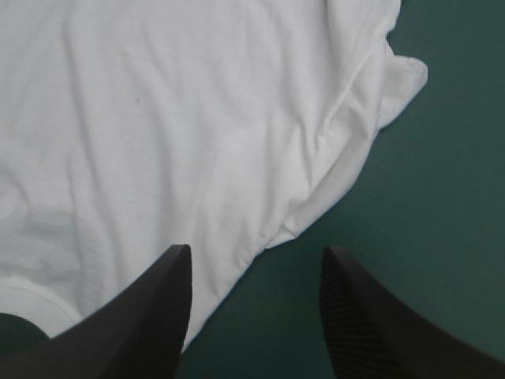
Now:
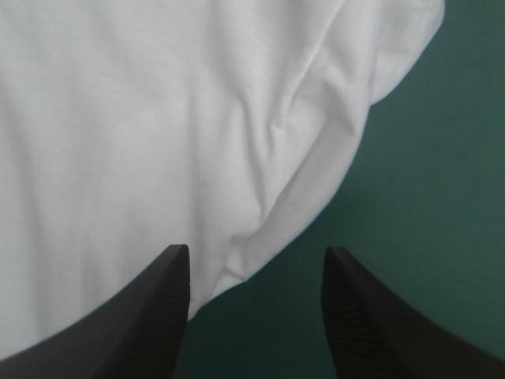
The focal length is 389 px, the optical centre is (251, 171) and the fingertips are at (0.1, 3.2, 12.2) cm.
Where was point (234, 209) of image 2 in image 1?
[292, 186]
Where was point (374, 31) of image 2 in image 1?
[381, 82]
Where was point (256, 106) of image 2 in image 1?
[309, 125]
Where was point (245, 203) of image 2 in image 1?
[299, 182]
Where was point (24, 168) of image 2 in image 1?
[165, 162]
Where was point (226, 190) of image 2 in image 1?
[288, 174]
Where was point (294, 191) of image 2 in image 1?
[331, 176]
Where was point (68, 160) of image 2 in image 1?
[193, 157]
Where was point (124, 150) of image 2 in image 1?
[227, 151]
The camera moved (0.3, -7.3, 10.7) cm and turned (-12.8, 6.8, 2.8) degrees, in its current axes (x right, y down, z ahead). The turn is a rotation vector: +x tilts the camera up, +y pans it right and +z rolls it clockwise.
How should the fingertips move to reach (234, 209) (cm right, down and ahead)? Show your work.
Same point in image 1: (292, 186)
Lens distortion: small
Corrected for the turn = (292, 186) rotated by (12.8, -6.8, -2.8) degrees = (244, 97)
Disparity in y = 97 - 209 = -112 px
Pixels from centre = 97 - 171 = -74 px
Depth = (focal length * move down - pixels from centre * move ahead) / disparity = (389 * (-7.3) - (-74) * 10.7) / (-112) = (-2839.7 - (-791.8)) / (-112) = -2047.9 / (-112) = 18.3 cm
Right of the camera = (x - centre x) * depth / focal length = (234 - 251) * 18.3 / 389 = -0.8 cm
Down from the camera = (y - centre y) * depth / focal length = (209 - 171) * 18.3 / 389 = 1.8 cm
Offset = (right, down, depth) - fingertips = (-0.8, 1.8, 18.3) - (0.1, 3.2, 12.2) = (-0.9, -1.4, 6.1) cm
Between the fingers? no
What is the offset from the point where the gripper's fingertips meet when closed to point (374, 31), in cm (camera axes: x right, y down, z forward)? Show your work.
Same point in image 1: (381, 82)
Lens distortion: small
Corrected for the turn = (381, 82) rotated by (12.8, -6.8, -2.8) degrees = (333, -17)
Disparity in y = -17 - 31 = -48 px
Pixels from centre = -17 - 171 = -188 px
Depth = (focal length * move down - pixels from centre * move ahead) / disparity = (389 * (-7.3) - (-188) * 10.7) / (-48) = (-2839.7 - (-2011.6)) / (-48) = -828.1 / (-48) = 17.3 cm
Right of the camera = (x - centre x) * depth / focal length = (374 - 251) * 17.3 / 389 = 5.5 cm
Down from the camera = (y - centre y) * depth / focal length = (31 - 171) * 17.3 / 389 = -6.2 cm
Offset = (right, down, depth) - fingertips = (5.5, -6.2, 17.3) - (0.1, 3.2, 12.2) = (5.4, -9.4, 5.1) cm
Between the fingers? no
